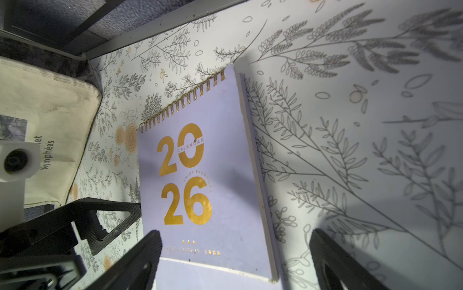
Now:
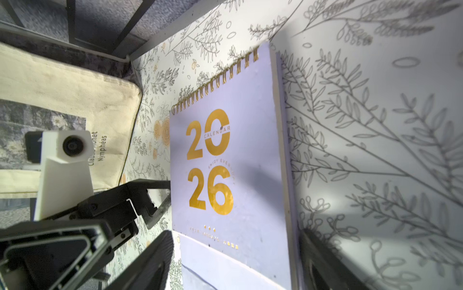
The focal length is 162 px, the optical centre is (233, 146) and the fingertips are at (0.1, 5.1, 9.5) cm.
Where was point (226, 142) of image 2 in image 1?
[200, 153]
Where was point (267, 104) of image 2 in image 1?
[236, 116]
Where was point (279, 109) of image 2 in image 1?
[247, 120]
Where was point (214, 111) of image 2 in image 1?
[187, 125]
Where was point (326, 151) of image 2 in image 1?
[274, 158]
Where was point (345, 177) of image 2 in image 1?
[287, 177]
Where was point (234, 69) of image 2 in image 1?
[203, 87]
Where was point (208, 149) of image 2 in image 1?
[182, 162]
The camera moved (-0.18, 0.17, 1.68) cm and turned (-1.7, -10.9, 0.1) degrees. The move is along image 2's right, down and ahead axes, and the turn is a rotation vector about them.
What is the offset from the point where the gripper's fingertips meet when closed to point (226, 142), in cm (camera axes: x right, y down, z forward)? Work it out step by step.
Match in image 1: (200, 153)
Lens distortion: small
Without the rotation = (200, 153) rotated by (1.7, 10.9, -0.1) degrees = (231, 148)
Parallax in y = 148 − 142 = 6 px, too small to triangulate
Estimated depth ≈ 12.6 cm
Right of the camera = (x − centre x) × depth / focal length = (226 − 233) × 12.6 / 162 = -0.5 cm
Down from the camera = (y − centre y) × depth / focal length = (142 − 146) × 12.6 / 162 = -0.3 cm
From the fingertips = (right, down, depth) − fingertips = (-0.5, -0.3, 12.6) − (0.1, 5.1, 9.5) = (-0.6, -5.4, 3.1) cm
Is that point where the fingertips would close? no
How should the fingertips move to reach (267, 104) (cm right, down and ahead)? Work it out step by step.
Match in image 1: (236, 116)
Lens distortion: small
Without the rotation = (236, 116) rotated by (1.7, 10.9, -0.1) degrees = (267, 110)
Parallax in y = 110 − 104 = 6 px, too small to triangulate
Estimated depth ≈ 9.9 cm
Right of the camera ≈ 2.1 cm
Down from the camera ≈ -2.4 cm
From the fingertips = (right, down, depth) − fingertips = (2.1, -2.4, 9.9) − (0.1, 5.1, 9.5) = (2.0, -7.5, 0.4) cm
Is that point where the fingertips would close? no
